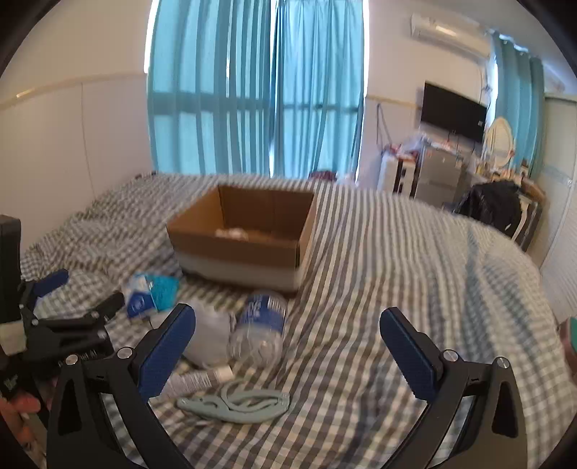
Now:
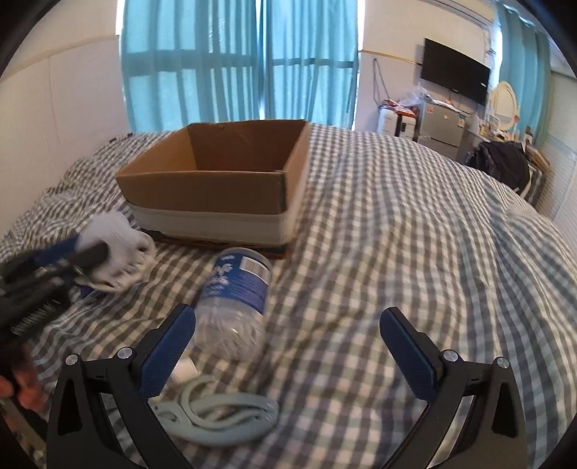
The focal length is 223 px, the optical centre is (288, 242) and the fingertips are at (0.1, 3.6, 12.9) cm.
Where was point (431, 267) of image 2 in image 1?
[403, 306]
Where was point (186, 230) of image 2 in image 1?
[221, 275]
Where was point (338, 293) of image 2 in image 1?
[332, 324]
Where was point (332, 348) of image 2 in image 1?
[326, 359]
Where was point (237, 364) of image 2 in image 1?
[262, 370]
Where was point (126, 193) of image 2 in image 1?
[173, 242]
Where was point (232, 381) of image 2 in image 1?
[258, 381]
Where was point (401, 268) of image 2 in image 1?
[379, 307]
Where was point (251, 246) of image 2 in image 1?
[272, 289]
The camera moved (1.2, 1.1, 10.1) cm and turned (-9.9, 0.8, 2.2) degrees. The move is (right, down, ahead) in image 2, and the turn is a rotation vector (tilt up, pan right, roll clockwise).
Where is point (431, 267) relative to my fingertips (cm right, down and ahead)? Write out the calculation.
Same point in image 1: (403, 306)
Lens distortion: too large to triangulate
Depth by eye ≈ 21.9 cm
Right of the camera ≈ 16.6 cm
Down from the camera ≈ 2.9 cm
From the fingertips = (right, down, depth) - fingertips = (16.6, 2.9, 21.9) - (0.1, 3.6, 12.9) = (16.5, -0.7, 9.0) cm
Is that point where the fingertips would close? no
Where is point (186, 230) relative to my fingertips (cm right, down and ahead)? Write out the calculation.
Same point in image 1: (221, 275)
Lens distortion: too large to triangulate
Depth by eye ≈ 24.3 cm
Right of the camera ≈ -12.0 cm
Down from the camera ≈ -1.4 cm
From the fingertips = (right, down, depth) - fingertips = (-12.0, -1.4, 24.3) - (0.1, 3.6, 12.9) = (-12.1, -5.0, 11.4) cm
Is that point where the fingertips would close? no
